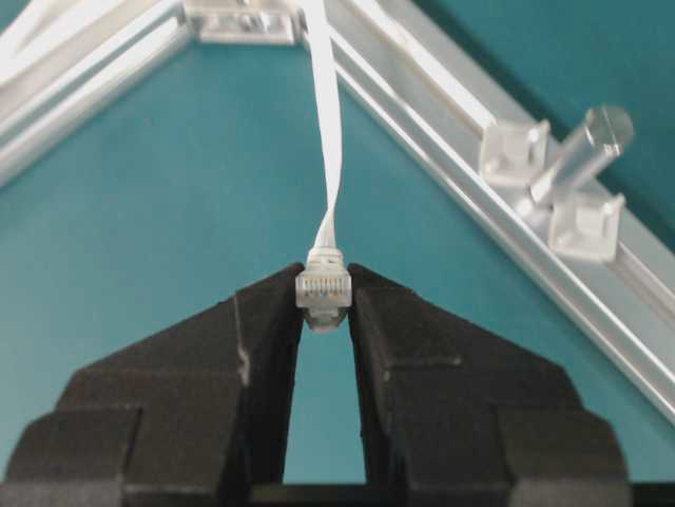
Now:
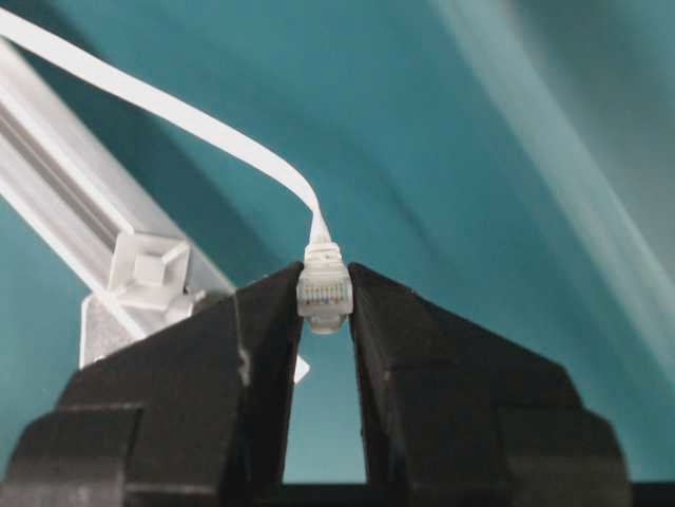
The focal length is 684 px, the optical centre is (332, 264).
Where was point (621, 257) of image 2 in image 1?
out of view
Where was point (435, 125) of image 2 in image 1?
out of view
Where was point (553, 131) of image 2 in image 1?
out of view
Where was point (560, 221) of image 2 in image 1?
out of view
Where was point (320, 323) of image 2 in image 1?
moved
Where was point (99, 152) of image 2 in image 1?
out of view
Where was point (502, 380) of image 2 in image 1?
on the gripper
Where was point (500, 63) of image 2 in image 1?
out of view
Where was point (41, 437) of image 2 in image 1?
on the gripper
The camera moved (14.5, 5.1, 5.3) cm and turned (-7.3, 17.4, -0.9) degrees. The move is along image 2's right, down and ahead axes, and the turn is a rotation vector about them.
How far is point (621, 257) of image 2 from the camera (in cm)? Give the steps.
In image 1: out of view, so can't triangulate
Depth ≈ 27.5 cm
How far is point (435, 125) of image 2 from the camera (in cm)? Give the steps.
In image 1: out of view, so can't triangulate
Depth ≈ 25.6 cm
